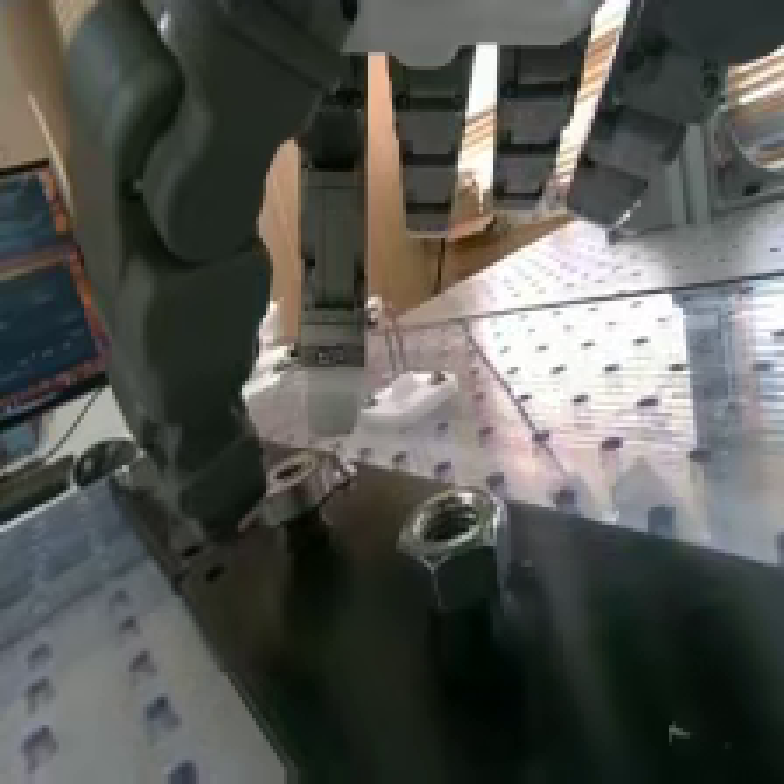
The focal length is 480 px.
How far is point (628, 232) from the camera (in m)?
0.441
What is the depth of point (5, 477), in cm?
86.4
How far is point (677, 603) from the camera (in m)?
0.081
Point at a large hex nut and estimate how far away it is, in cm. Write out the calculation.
Pixel: (470, 558)
Edge pixels: (400, 551), (495, 551)
Size in the image = 495 - 400 = 95 px
True size ≈ 1.7 cm
Distance = focal length × true size / size in the image = 480 × 1.7 / 95 = 8.6 cm
